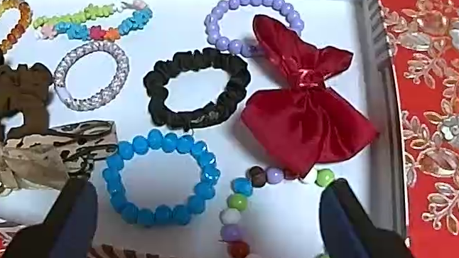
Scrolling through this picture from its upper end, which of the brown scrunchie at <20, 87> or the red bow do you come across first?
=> the brown scrunchie
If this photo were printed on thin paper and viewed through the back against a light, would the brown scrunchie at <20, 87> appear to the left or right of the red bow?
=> right
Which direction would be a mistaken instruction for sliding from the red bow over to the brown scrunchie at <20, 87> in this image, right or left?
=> right
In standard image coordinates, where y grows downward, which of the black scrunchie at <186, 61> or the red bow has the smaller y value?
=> the black scrunchie
